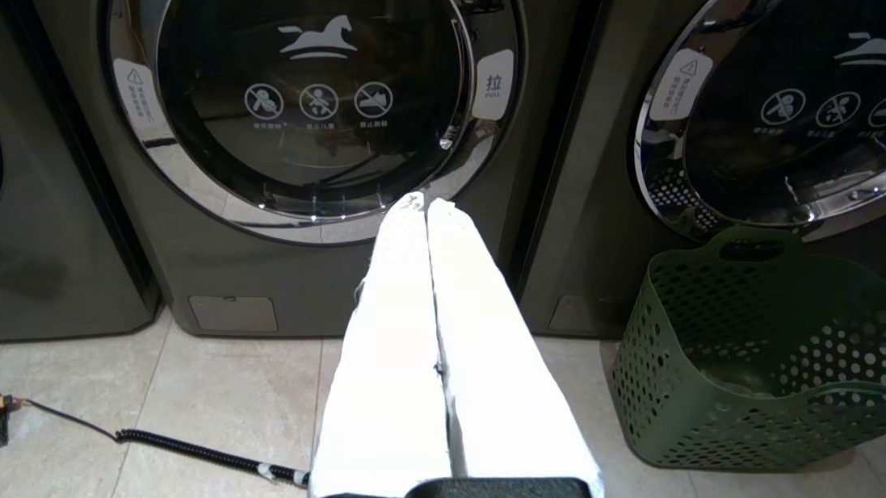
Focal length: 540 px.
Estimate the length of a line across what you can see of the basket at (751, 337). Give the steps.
Actual size ~ 41.2 cm
Edges: (751, 228), (751, 471)
Size in pixels = 471 - 228 = 243 px
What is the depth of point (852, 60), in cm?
66.6
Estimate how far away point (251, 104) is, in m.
0.72
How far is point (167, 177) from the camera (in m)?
0.78
